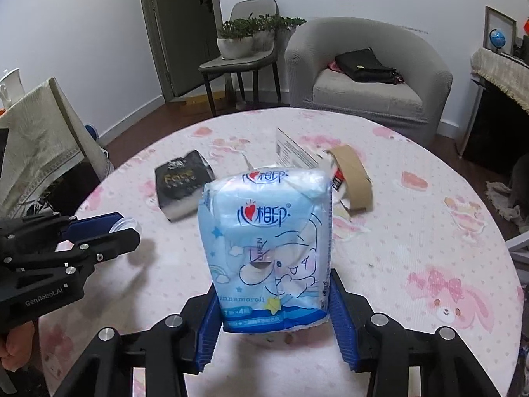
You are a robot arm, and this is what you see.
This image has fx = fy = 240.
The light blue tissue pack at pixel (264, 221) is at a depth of 9.3 cm.
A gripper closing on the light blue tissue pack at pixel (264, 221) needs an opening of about 5.3 cm.
